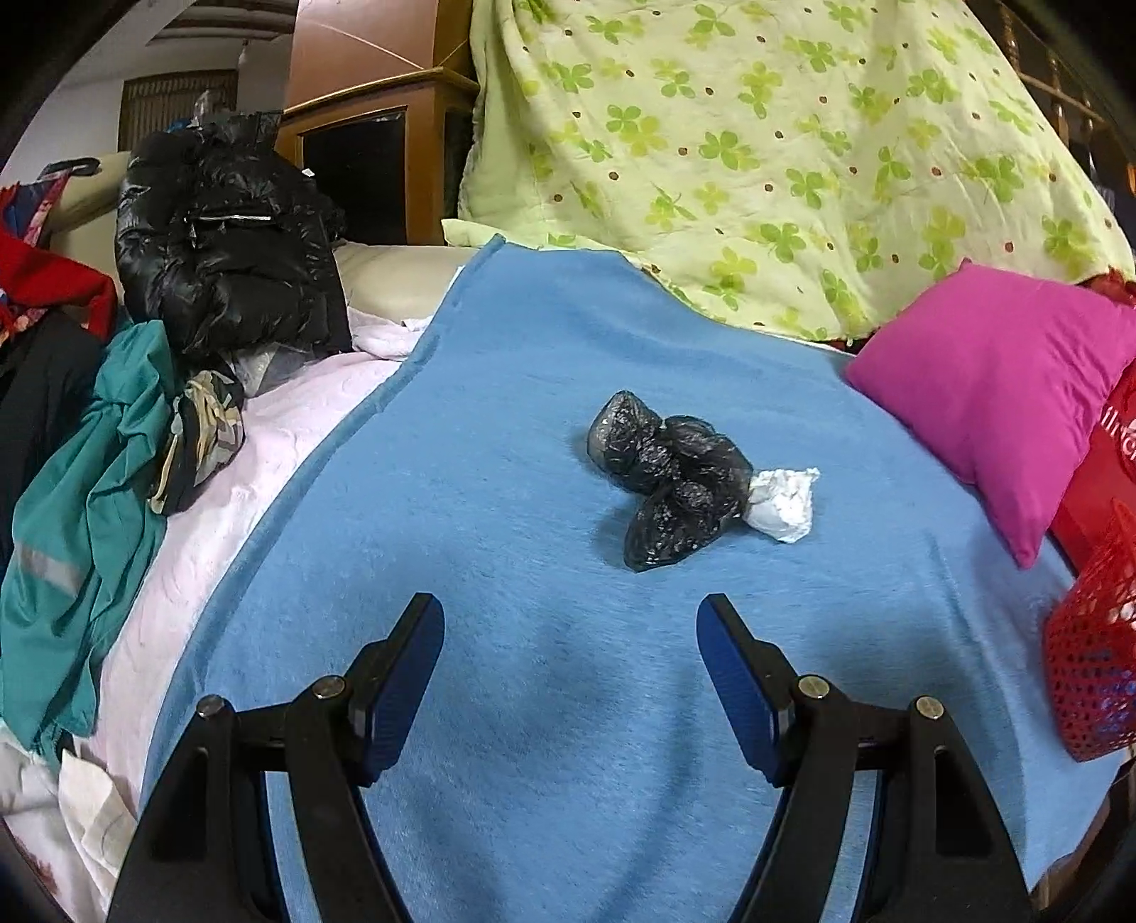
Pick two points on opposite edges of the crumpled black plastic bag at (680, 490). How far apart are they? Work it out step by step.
True size ≈ 9.5 cm
Edge pixels: (653, 410), (700, 548)
Size in the image = √((700 - 653)² + (548 - 410)²) = 146 px
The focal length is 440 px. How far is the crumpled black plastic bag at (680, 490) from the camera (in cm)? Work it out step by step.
Distance = focal length · true size / size in the image = 440 · 9.5 / 146 = 28.6 cm
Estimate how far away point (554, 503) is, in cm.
29.4
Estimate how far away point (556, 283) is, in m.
0.52
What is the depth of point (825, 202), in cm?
66.5
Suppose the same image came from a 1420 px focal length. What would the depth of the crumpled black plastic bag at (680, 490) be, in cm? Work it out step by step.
Distance = focal length · true size / size in the image = 1420 · 9.5 / 146 = 92.4 cm
